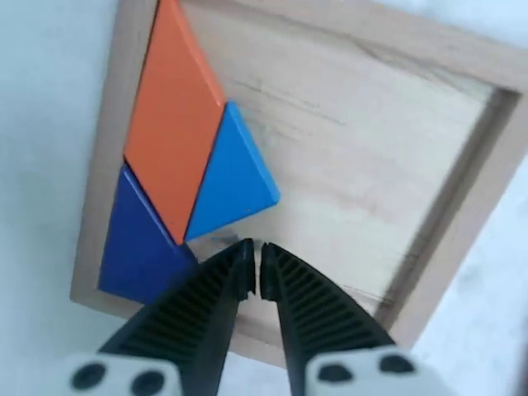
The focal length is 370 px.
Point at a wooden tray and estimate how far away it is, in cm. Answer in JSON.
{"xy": [486, 214], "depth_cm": 11.5}
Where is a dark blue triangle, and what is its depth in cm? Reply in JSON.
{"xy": [140, 248], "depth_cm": 12.7}
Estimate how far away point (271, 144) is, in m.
0.12
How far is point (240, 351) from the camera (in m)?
0.14
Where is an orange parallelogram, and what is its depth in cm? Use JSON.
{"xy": [173, 124], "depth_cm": 11.2}
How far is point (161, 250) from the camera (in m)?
0.13
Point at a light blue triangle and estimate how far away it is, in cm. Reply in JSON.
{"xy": [232, 177], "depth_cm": 11.5}
